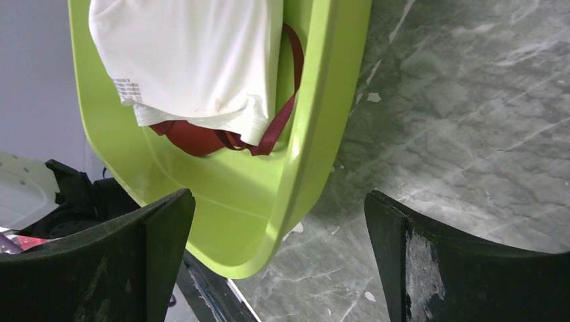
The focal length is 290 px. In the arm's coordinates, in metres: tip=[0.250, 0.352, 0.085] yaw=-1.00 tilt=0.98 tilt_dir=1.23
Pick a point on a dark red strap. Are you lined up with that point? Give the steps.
Dark red strap: at (262, 150)
Where the gripper would land, going straight down: (279, 196)
Gap right in the picture ≈ -0.074 m
Gap up in the picture ≈ 0.012 m
Picture right, in the arm's axes = (cos(yaw), sin(yaw)) = (cos(-1.00), sin(-1.00)) = (0.540, -0.841)
Picture up, in the arm's axes = (-sin(yaw), cos(yaw)) = (0.841, 0.540)
Move = gap right × picture right + gap up × picture up = -0.074 × (0.540, -0.841) + 0.012 × (0.841, 0.540) = (-0.030, 0.069) m
New position = tip + move = (0.250, 0.352) + (-0.030, 0.069) = (0.220, 0.421) m
Distance to move = √((-0.030)² + 0.069²) = 0.075 m
Lined up (within 0.02 m)? 0.075 ≥ 0.02, so no
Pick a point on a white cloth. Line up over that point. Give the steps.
White cloth: at (189, 50)
Where the gripper would land, going straight down: (279, 196)
Gap right in the picture ≈ -0.120 m
Gap up in the picture ≈ 0.091 m
Picture right, in the arm's axes = (cos(yaw), sin(yaw)) = (cos(-1.00), sin(-1.00)) = (0.540, -0.841)
Picture up, in the arm's axes = (-sin(yaw), cos(yaw)) = (0.841, 0.540)
Move = gap right × picture right + gap up × picture up = -0.120 × (0.540, -0.841) + 0.091 × (0.841, 0.540) = (0.012, 0.150) m
New position = tip + move = (0.250, 0.352) + (0.012, 0.150) = (0.262, 0.502) m
Distance to move = √(0.012² + 0.150²) = 0.150 m
Lined up already (within 0.02 m)? 0.150 ≥ 0.02, so no
